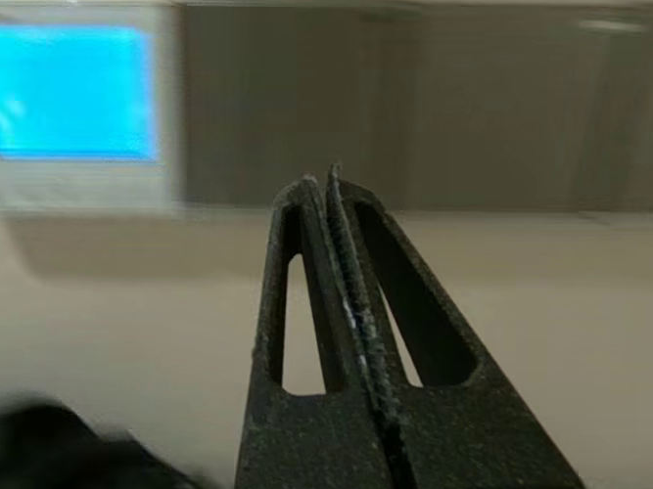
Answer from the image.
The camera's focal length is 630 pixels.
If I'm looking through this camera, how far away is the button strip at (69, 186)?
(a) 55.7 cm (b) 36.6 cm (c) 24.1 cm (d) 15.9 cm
c
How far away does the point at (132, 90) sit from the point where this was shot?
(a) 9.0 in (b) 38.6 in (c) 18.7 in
a
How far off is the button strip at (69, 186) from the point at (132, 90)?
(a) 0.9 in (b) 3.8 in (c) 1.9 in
c
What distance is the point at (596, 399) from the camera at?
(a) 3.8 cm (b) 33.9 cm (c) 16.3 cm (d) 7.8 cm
b
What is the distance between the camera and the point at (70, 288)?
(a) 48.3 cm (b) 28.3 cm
b
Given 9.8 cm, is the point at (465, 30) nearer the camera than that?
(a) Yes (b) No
b
